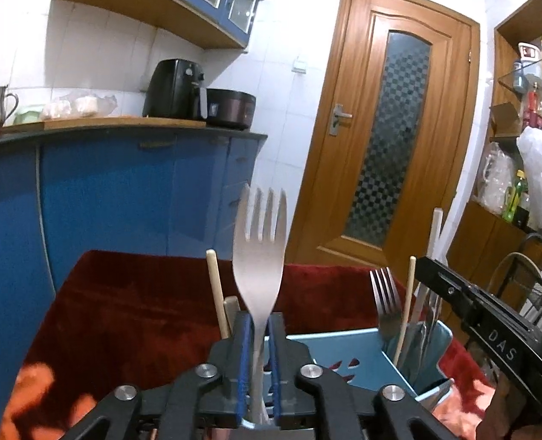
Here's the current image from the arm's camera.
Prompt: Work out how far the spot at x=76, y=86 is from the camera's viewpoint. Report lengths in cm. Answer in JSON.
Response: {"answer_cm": 73.8}

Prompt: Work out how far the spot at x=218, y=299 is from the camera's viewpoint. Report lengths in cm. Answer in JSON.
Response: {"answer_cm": 12.6}

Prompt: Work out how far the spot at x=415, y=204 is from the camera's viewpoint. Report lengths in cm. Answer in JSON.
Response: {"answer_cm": 132.9}

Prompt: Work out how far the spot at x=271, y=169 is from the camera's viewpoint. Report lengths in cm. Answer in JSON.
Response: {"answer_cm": 153.1}

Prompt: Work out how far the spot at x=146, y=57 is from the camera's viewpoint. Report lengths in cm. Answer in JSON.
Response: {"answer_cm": 103.2}

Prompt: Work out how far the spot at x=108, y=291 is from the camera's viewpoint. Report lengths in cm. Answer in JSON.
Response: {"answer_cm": 27.9}

